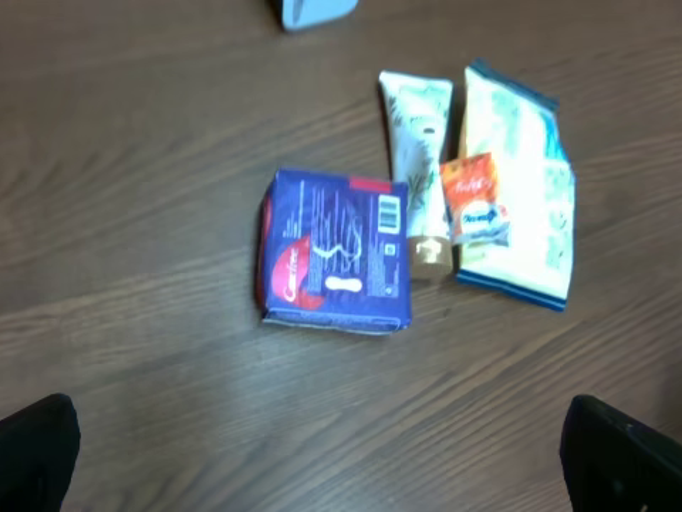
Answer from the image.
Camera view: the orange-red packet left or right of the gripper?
Right
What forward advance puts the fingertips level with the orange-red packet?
32.5 centimetres
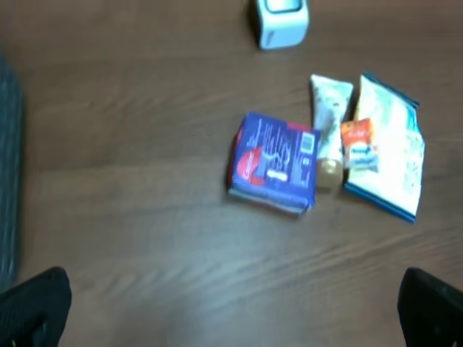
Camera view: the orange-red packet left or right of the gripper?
Right
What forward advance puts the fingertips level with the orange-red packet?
34.8 centimetres
